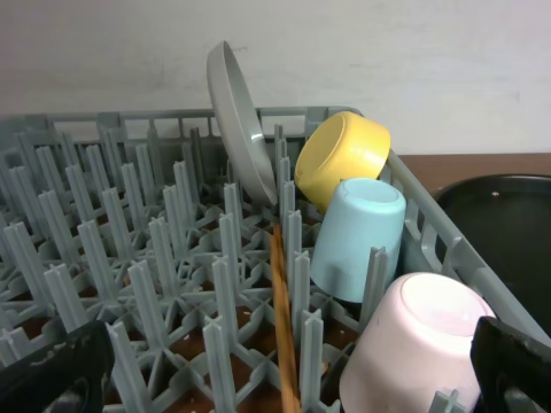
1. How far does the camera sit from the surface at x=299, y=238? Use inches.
13.1
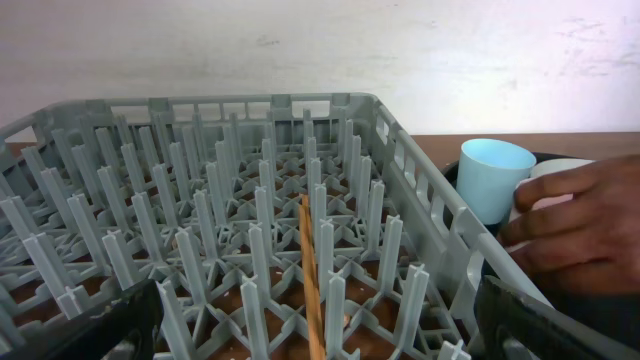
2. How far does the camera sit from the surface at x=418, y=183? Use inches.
12.9
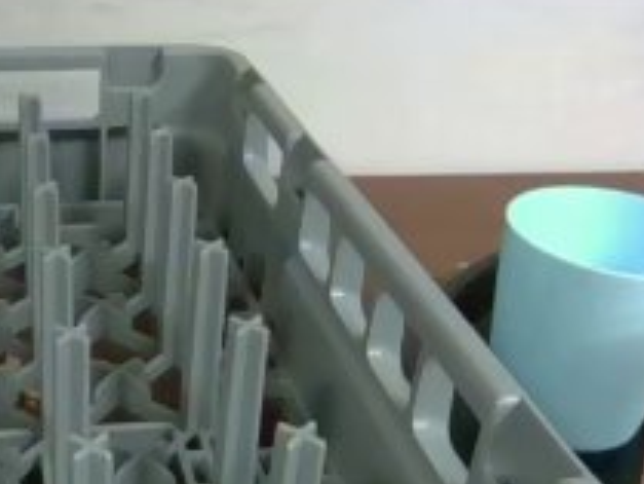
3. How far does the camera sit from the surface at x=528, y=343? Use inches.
15.9
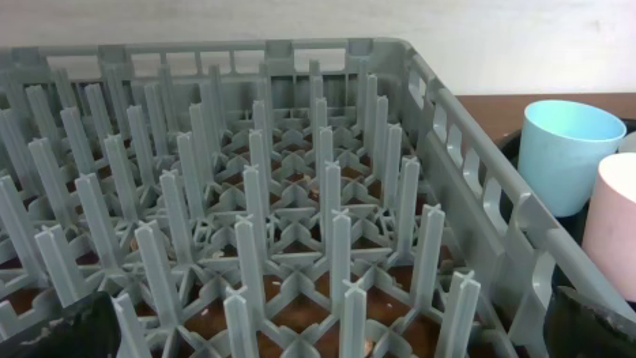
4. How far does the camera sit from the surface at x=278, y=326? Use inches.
11.4
